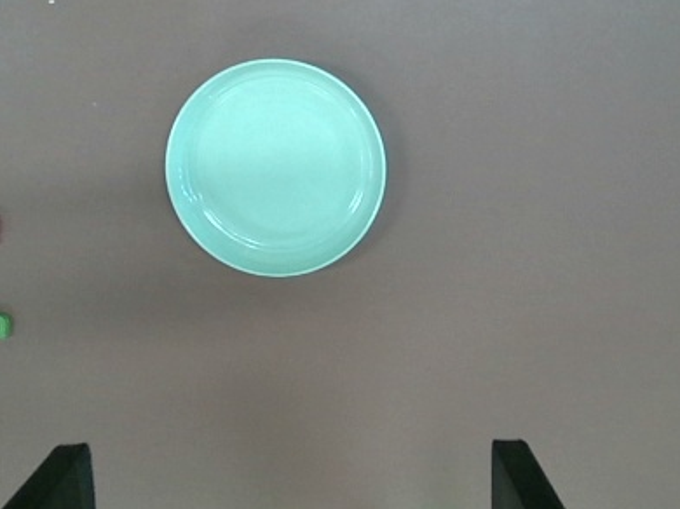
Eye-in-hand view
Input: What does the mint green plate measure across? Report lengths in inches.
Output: 7.8 inches
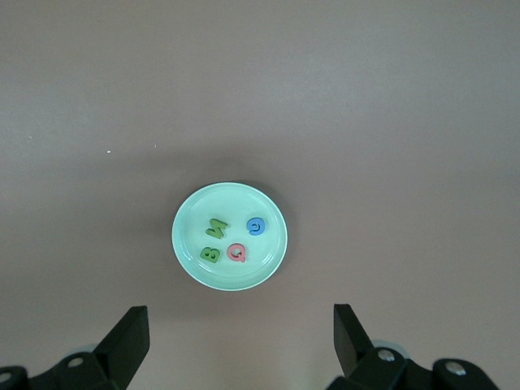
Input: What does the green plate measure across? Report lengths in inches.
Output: 7.8 inches
